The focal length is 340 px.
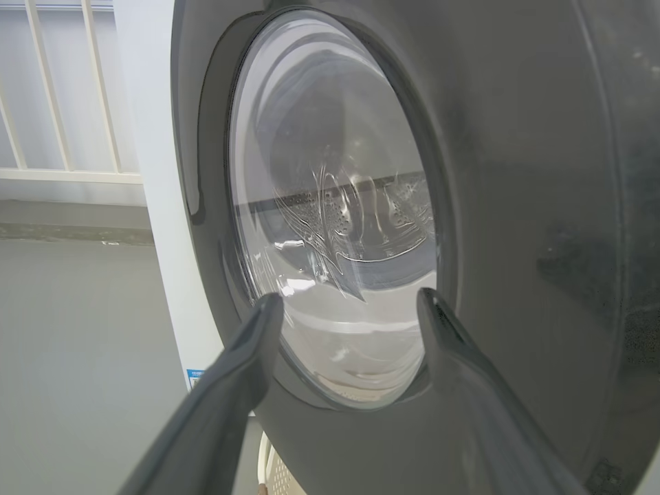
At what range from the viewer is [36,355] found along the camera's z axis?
0.749m

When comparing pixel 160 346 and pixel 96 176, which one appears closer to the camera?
pixel 160 346

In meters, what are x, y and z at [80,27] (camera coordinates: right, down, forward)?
(-0.766, -0.676, 1.050)

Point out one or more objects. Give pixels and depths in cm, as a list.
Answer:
- white railing [23,172]: 124.3 cm

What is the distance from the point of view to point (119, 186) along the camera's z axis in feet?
4.411

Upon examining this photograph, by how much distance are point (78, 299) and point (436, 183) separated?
109.8cm

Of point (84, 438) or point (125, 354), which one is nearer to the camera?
point (84, 438)

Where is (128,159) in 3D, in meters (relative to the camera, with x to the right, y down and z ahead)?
(-0.710, -0.312, 1.241)

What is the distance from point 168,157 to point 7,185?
139.2 centimetres

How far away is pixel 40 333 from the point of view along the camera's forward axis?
80.9 cm

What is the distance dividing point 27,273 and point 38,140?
487 millimetres

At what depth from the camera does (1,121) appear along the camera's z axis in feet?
3.798

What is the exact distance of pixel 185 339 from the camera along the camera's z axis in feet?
1.759

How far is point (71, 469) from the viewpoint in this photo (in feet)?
1.739

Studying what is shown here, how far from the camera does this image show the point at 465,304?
0.384ft

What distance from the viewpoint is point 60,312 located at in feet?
2.909

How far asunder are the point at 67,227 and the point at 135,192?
252 mm

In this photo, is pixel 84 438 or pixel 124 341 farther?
pixel 124 341
